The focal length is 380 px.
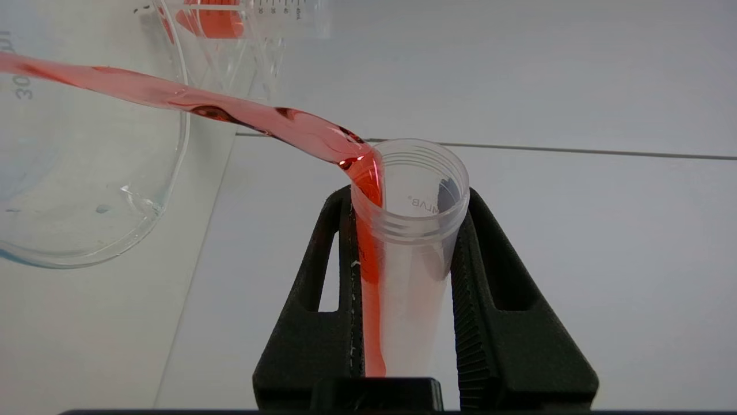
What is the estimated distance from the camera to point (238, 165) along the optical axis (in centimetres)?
40.1

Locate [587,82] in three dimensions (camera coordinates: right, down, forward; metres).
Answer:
(0.261, -0.158, 0.452)

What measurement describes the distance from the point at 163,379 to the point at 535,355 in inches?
12.08

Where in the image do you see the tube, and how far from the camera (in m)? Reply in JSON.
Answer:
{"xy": [403, 254], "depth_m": 0.145}

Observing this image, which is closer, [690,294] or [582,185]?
[690,294]

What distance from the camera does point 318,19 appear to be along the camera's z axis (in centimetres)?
26.8

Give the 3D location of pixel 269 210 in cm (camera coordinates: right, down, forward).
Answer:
(-10.2, -0.2, 37.5)

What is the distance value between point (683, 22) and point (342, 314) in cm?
63.1

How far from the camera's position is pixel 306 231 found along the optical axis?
1.194 ft

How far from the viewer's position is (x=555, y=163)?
0.400 meters

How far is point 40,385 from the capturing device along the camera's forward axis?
0.622 feet

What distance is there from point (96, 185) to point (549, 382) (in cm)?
24.9

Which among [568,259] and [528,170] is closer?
[568,259]

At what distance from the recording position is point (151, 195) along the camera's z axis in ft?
0.897

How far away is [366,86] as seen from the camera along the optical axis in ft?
1.495

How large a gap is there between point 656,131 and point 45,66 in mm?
532

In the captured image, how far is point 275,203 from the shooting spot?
1.241 ft

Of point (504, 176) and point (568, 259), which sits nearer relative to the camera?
point (568, 259)
